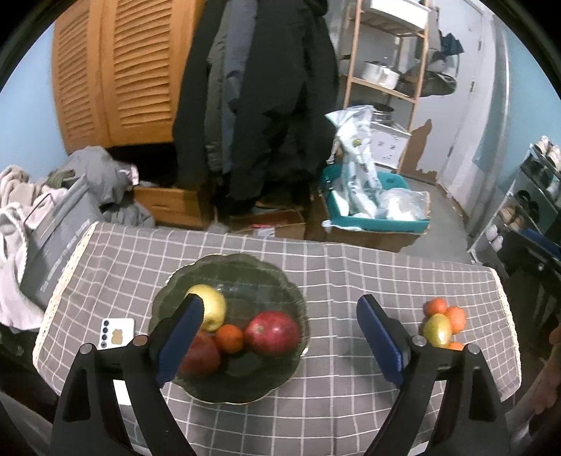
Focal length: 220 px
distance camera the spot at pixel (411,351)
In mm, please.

65 millimeters

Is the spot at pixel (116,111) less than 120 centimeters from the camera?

yes

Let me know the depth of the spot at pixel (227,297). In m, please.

0.357 meters

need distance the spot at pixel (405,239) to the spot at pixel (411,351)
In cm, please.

67.9 centimeters

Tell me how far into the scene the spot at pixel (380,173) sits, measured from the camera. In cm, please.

75.3 centimeters

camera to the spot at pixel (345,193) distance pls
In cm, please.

64.2 centimeters

